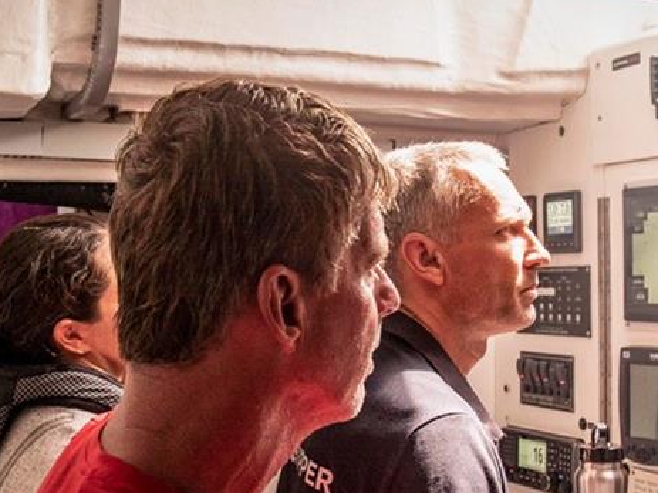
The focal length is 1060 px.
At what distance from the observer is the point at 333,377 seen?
3.90ft

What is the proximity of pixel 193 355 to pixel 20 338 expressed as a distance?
3.84ft

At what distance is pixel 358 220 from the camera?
117 centimetres

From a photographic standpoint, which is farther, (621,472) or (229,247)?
(621,472)

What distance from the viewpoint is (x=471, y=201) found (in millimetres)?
2091

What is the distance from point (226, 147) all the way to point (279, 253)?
12 centimetres

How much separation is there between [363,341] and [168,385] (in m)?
0.24

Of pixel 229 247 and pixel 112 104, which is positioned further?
pixel 112 104

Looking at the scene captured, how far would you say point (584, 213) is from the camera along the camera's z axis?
3.10 m

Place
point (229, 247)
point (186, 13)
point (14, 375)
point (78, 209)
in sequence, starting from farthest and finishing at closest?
point (78, 209) → point (186, 13) → point (14, 375) → point (229, 247)

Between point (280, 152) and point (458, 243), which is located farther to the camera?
point (458, 243)

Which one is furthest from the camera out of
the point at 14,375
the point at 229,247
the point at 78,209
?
the point at 78,209

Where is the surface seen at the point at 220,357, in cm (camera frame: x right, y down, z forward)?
(-11, 11, 109)

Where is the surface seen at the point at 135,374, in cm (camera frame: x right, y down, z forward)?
(-20, 13, 112)

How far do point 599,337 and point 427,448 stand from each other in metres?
1.54

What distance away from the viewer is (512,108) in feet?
10.1

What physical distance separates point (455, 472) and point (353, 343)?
0.50 m

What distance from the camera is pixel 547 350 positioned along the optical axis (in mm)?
3235

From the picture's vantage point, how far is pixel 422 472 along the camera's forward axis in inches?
63.5

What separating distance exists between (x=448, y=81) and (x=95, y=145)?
3.10 feet

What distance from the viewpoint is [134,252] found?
1.12 m

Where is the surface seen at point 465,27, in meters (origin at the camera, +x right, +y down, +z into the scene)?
(0.37, -0.59, 2.86)

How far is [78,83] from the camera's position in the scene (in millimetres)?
2478
